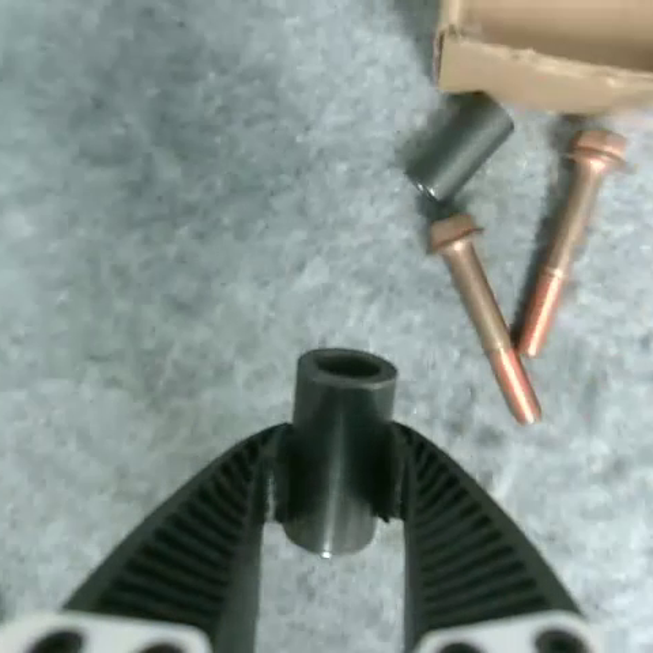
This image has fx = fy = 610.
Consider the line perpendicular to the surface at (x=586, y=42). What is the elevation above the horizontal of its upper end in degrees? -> 90°.
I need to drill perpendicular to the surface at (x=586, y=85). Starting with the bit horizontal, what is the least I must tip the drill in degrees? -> 3°.
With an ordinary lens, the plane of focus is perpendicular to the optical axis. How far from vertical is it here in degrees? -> 80°.
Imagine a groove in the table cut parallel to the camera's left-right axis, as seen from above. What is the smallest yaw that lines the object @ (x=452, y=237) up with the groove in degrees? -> 63°.
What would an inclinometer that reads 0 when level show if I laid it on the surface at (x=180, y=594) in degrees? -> 77°.
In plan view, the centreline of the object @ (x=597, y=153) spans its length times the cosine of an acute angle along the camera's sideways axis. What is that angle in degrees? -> 70°.
